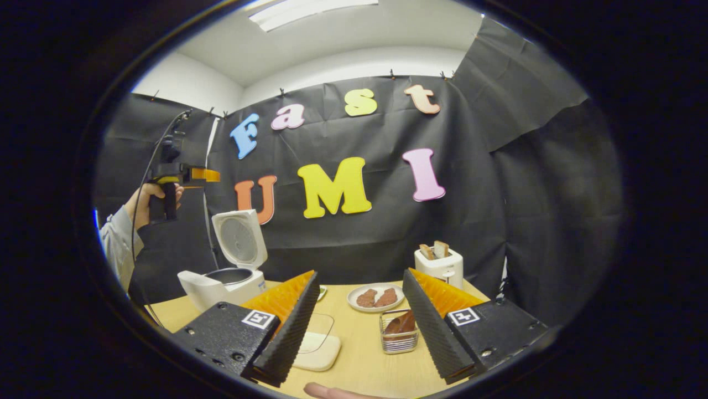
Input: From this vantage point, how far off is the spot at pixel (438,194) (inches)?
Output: That's 31.7 in.
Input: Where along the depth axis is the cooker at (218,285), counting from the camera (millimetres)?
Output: 311 mm, roughly.
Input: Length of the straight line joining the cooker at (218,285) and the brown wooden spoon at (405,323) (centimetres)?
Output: It comes to 46.3 cm.
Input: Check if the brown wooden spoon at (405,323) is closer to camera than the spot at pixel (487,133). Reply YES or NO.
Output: YES
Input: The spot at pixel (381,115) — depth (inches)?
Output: Looks like 35.7 in.
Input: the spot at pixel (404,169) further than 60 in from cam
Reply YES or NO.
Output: NO
